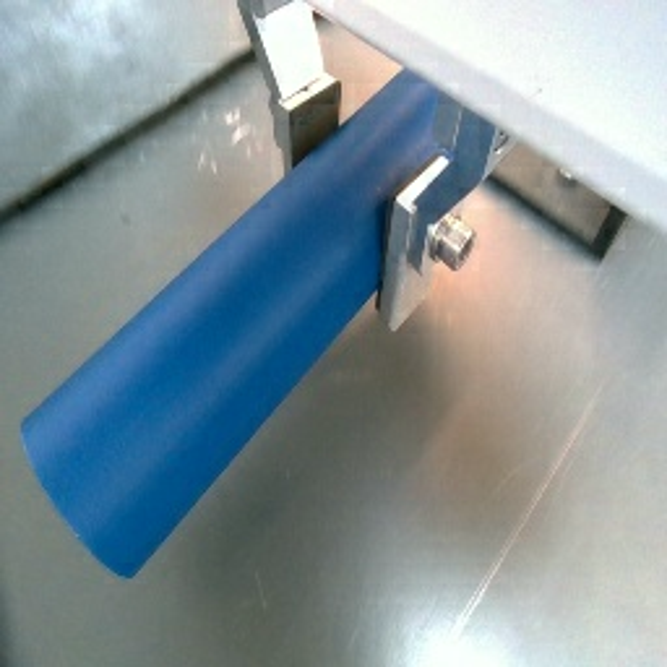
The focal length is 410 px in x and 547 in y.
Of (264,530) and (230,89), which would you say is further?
(230,89)

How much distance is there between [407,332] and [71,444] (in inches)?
4.96

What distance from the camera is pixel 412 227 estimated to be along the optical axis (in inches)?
4.67

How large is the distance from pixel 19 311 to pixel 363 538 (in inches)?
6.90

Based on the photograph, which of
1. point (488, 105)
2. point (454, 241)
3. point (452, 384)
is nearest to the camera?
point (488, 105)

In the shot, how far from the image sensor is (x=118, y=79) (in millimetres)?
234

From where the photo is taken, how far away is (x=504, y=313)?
6.97 inches

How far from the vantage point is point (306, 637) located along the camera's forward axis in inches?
4.98

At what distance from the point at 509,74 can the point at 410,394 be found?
0.363 ft

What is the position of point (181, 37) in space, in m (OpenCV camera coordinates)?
(-0.089, -0.138, 0.249)

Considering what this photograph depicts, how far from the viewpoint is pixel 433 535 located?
13.8 cm

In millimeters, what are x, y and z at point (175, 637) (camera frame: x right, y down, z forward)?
(-47, 71, 128)

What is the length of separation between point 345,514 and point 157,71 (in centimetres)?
22.2

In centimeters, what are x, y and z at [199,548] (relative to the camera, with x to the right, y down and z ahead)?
(-4.3, 5.5, 14.0)

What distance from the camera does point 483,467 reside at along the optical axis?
0.148 meters

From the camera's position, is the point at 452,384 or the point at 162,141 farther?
the point at 162,141

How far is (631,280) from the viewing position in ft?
0.598

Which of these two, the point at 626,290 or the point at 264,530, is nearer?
the point at 264,530

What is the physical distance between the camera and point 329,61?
27.5 cm

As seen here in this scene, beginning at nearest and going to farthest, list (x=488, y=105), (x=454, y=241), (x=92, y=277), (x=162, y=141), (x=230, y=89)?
(x=488, y=105) → (x=454, y=241) → (x=92, y=277) → (x=162, y=141) → (x=230, y=89)

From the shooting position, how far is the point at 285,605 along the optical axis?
131 mm

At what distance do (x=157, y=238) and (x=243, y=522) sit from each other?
0.400ft

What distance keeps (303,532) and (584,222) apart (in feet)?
0.542
